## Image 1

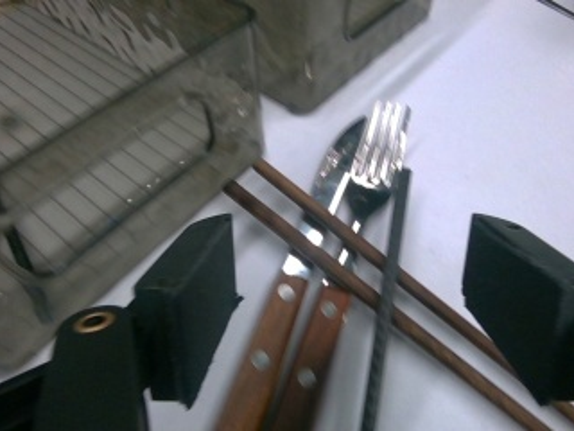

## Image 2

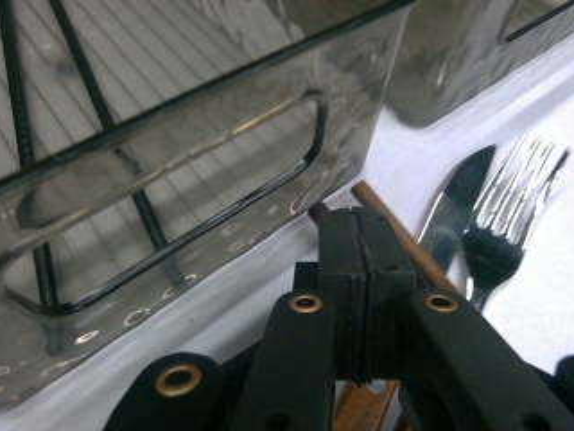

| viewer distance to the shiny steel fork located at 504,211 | 15.4 centimetres |
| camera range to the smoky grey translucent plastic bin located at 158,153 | 7.9 centimetres |
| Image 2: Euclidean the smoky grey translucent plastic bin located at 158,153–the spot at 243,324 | 7.3 centimetres |
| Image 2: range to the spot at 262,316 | 13.3 centimetres |
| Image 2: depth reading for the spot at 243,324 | 13.2 centimetres |
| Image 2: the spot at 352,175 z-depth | 15.8 centimetres |
